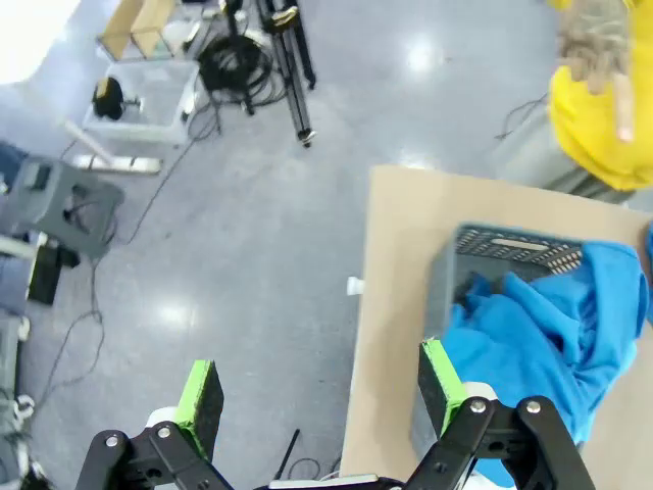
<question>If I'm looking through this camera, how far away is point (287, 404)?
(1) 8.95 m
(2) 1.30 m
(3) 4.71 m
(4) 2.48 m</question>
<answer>(2) 1.30 m</answer>
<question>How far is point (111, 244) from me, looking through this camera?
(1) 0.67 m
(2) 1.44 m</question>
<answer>(2) 1.44 m</answer>
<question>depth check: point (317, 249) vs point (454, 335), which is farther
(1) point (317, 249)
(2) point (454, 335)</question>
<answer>(1) point (317, 249)</answer>
